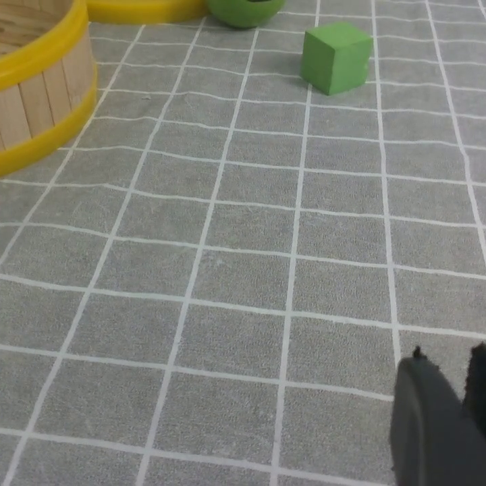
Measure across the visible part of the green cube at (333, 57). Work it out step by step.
True size ≈ 4.6 cm
Opposite edges: (303, 54), (368, 62)
Size in the image = √((368 − 303)² + (62 − 54)²) = 65 px
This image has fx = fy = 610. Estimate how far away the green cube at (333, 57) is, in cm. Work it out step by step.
Depth = focal length × true size ÷ size in the image = 610 × 4.6 ÷ 65 = 43.2 cm
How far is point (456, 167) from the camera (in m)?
0.371
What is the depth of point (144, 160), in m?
0.378
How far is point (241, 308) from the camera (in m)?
0.288
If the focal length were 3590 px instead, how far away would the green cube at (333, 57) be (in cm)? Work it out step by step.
Depth = focal length × true size ÷ size in the image = 3590 × 4.6 ÷ 65 = 254.1 cm
